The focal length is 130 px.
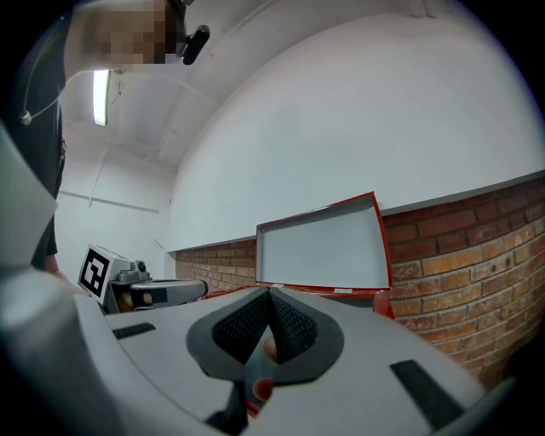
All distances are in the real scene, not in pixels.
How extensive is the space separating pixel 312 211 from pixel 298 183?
0.382ft

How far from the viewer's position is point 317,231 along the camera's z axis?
32.6cm

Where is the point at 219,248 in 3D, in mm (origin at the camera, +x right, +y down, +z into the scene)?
(-394, 219, 903)

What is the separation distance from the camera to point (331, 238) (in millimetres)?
297

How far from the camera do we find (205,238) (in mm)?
766

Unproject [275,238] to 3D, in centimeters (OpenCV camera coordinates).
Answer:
(1.0, 6.4, 40.7)

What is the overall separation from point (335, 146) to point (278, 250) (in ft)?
1.193

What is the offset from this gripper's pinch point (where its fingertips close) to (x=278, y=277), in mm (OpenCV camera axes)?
(27, 123, 260)

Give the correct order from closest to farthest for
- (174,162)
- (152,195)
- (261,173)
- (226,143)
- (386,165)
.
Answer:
(386,165), (261,173), (226,143), (152,195), (174,162)

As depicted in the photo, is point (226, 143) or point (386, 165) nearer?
point (386, 165)

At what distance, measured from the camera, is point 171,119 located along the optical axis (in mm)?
1277

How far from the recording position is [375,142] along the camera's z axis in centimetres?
26.5

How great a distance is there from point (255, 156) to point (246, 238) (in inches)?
15.23

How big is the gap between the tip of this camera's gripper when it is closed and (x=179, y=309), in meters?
0.069

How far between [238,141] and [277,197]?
53.4cm

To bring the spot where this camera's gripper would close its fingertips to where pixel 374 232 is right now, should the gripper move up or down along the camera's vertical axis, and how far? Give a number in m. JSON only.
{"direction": "up", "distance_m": 0.024}

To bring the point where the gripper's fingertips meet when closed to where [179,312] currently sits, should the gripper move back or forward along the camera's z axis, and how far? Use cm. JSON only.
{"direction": "back", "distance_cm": 4.8}

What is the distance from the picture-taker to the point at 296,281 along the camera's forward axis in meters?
0.329

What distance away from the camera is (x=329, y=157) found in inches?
13.64

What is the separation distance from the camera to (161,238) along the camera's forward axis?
5.886 ft

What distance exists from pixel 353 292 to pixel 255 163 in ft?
1.929

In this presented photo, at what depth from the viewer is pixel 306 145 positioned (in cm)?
40.3

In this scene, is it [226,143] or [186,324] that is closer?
[186,324]

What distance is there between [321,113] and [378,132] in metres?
0.225

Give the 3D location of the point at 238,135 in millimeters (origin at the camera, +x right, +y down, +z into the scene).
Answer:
(-216, -537, 735)

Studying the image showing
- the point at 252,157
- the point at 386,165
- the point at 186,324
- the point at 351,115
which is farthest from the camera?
the point at 252,157

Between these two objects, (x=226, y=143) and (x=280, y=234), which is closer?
(x=280, y=234)
